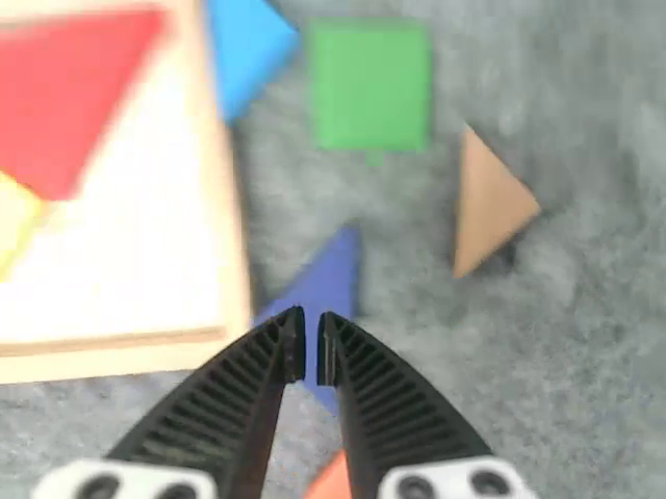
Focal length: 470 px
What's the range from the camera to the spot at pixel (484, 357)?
I'd estimate 0.168 metres.
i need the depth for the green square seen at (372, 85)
0.145 metres.
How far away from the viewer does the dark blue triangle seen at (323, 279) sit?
About 0.154 metres from the camera.
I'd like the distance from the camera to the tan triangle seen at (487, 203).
I'd estimate 0.151 metres.
